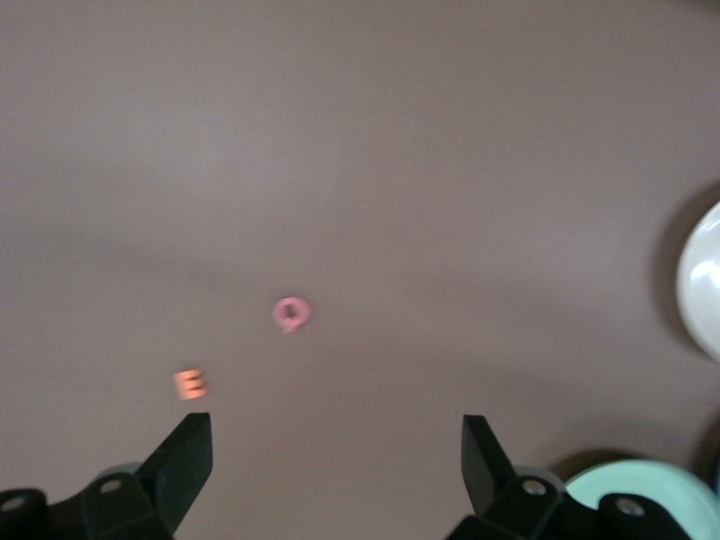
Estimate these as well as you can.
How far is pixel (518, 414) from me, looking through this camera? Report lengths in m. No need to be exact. The camera is 0.48 m from pixel (518, 414).
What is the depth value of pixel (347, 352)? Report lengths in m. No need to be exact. Estimated at 0.48 m.
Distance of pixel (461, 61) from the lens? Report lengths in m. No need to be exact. Somewhere near 0.44 m.
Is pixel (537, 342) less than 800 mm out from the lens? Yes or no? yes
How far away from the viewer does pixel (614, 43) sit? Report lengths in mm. Pixel (614, 43) sits about 428 mm away.
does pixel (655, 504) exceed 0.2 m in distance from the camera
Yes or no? no
